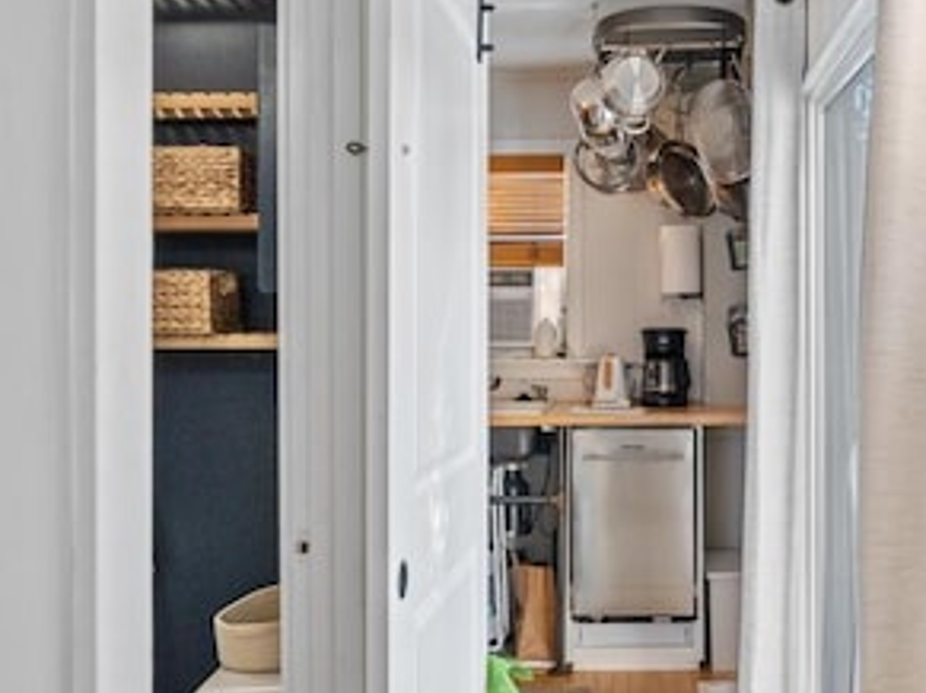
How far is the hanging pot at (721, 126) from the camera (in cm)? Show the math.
Edges: (717, 79), (717, 186)
Actual span ~ 38.7 cm
Span in the image = 186 - 79 = 107 px
Focal length ~ 1200 px
Depth = focal length * actual span / span in the image = 1200 * 38.7 / 107 = 434.0 cm
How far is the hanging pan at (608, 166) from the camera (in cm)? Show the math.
Edges: (571, 167), (645, 167)
Actual span ~ 30.2 cm
Span in the image = 645 - 571 = 74 px
Depth = focal length * actual span / span in the image = 1200 * 30.2 / 74 = 489.7 cm
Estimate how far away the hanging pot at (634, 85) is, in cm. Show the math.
Edges: (636, 51), (636, 127)
Actual span ~ 26.1 cm
Span in the image = 127 - 51 = 76 px
Depth = focal length * actual span / span in the image = 1200 * 26.1 / 76 = 412.1 cm
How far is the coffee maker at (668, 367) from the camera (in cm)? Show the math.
Edges: (666, 327), (666, 407)
Actual span ~ 34.5 cm
Span in the image = 407 - 327 = 80 px
Depth = focal length * actual span / span in the image = 1200 * 34.5 / 80 = 517.5 cm
